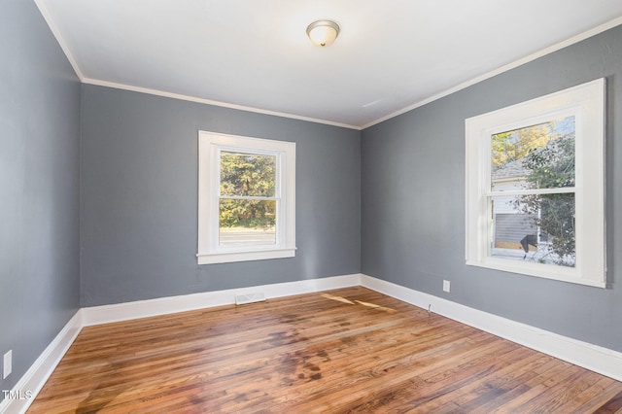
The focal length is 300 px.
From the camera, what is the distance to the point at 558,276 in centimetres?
253

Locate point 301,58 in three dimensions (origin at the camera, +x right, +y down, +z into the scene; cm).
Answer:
(-9, -139, 277)

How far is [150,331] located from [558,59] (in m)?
4.57

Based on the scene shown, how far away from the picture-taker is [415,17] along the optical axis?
217 centimetres

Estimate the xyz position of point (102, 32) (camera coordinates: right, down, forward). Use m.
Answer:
(-1.69, -1.41, 2.39)

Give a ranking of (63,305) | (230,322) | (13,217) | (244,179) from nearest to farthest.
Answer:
(13,217), (63,305), (230,322), (244,179)

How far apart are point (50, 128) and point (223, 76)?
62.0 inches

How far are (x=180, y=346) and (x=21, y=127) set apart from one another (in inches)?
80.5

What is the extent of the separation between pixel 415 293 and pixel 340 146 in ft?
8.19

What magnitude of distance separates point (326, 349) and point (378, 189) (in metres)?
2.65

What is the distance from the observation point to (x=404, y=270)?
406 centimetres

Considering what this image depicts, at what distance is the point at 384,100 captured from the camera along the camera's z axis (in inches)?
149

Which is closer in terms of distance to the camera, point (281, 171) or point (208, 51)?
point (208, 51)

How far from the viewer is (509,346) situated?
2.71 metres

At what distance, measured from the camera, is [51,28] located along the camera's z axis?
2.28 metres

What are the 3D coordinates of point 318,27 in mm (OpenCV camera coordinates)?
(55, -1359, 2240)

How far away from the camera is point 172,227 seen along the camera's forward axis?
3605 mm

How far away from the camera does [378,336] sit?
2.90 metres

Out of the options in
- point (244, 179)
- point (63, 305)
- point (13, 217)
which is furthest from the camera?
point (244, 179)

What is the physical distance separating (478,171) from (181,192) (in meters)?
3.44

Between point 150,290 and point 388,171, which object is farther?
point 388,171

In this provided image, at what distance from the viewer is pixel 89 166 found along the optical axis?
3227mm

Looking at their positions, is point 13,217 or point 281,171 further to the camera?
point 281,171
